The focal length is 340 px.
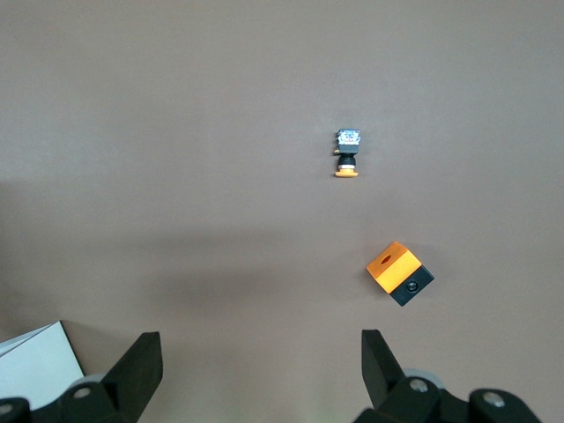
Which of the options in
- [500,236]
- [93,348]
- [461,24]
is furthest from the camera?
[93,348]

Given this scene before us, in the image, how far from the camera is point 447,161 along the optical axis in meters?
0.591

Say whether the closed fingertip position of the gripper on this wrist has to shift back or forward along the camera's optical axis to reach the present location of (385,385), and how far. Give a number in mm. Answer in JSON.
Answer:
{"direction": "back", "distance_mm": 47}

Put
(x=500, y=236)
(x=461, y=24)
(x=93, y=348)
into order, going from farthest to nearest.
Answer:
1. (x=93, y=348)
2. (x=500, y=236)
3. (x=461, y=24)

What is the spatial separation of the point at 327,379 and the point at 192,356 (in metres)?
0.261

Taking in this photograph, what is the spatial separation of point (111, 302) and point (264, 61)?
20.62 inches

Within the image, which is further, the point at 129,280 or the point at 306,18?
the point at 129,280

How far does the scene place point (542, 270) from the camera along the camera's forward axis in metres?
0.608

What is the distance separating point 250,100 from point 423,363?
22.76 inches

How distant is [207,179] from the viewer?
608 mm

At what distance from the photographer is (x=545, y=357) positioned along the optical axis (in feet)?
2.060

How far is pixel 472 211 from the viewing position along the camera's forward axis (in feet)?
1.967

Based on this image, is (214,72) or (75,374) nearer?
(214,72)

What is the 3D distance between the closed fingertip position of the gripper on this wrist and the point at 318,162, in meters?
0.464

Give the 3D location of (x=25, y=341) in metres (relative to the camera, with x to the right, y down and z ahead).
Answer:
(-0.436, 0.216, 0.569)

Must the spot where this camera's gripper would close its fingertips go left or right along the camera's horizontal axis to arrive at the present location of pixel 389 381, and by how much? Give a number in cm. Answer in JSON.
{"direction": "right", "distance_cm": 4.6}

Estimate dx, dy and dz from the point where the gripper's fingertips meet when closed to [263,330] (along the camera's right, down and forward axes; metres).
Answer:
(-0.029, 0.160, 0.475)

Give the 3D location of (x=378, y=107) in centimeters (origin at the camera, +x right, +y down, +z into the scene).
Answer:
(16.2, -18.2, 58.3)

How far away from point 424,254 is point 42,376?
0.691 metres

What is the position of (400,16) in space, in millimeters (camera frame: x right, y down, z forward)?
(194, -328, 564)

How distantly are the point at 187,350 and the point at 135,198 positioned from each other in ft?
0.992

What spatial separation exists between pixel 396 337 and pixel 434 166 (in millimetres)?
320

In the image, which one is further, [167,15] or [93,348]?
[93,348]

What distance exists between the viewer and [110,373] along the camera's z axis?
0.117 meters

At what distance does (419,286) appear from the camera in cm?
54.3

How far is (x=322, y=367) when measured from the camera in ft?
2.115

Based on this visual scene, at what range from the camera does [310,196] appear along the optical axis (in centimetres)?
60.5
